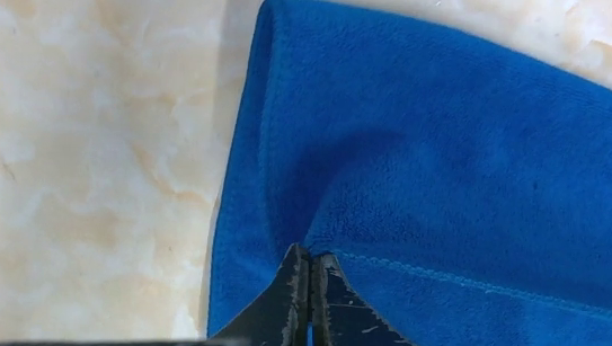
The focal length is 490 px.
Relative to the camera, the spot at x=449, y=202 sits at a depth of 214 mm.
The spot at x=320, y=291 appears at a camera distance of 105 mm.
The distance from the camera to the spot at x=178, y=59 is 180 mm.
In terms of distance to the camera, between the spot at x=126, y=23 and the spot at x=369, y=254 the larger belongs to the spot at x=369, y=254.
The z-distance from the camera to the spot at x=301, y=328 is 90 mm.
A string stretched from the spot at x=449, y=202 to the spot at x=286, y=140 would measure 79 mm.
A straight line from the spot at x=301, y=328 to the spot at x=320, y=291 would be 16 mm long.
